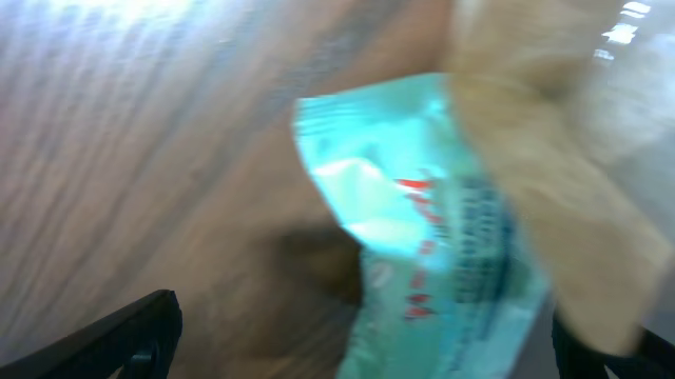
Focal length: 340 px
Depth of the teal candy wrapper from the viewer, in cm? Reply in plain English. The teal candy wrapper appears at a camera distance of 8.7 centimeters.
